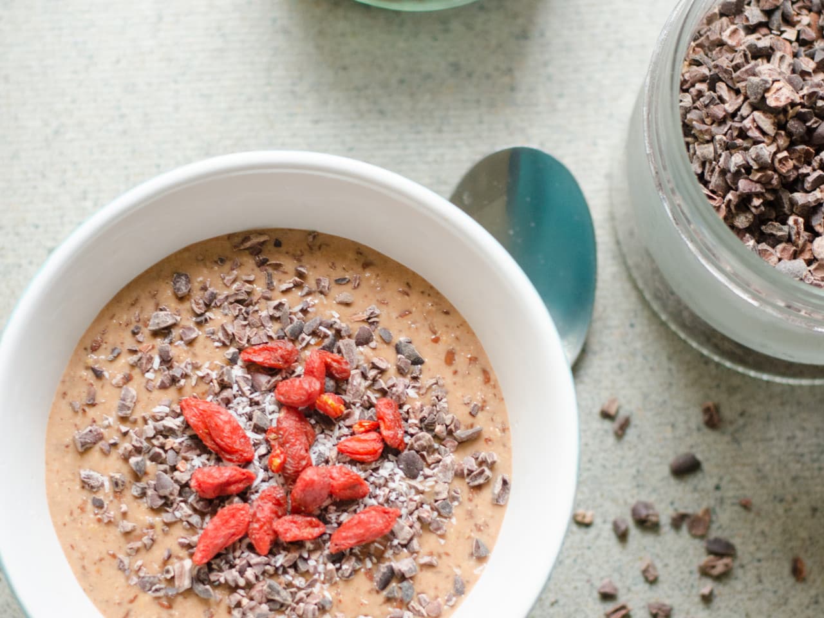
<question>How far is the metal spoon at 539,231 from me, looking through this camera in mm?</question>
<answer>345 millimeters</answer>
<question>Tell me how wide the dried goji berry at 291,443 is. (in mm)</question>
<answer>10 millimeters</answer>
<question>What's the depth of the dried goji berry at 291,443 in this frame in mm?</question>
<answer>295 millimeters</answer>
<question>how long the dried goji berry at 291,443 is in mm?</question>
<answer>17 millimeters</answer>
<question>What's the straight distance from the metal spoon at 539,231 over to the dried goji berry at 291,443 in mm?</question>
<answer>96 millimeters</answer>
